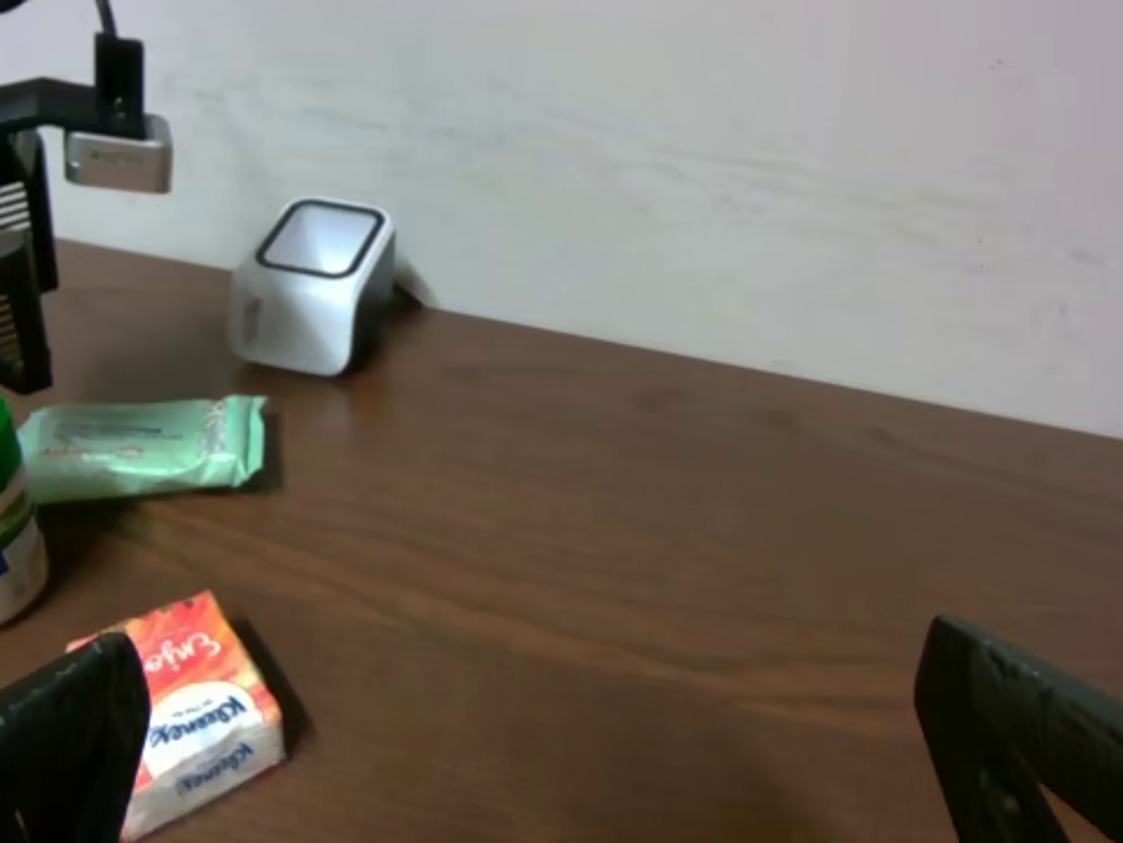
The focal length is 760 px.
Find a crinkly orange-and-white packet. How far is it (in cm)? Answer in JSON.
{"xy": [214, 741], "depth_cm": 23.6}
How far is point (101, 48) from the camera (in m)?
0.326
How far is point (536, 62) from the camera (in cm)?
53.5
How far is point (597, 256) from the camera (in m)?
0.594
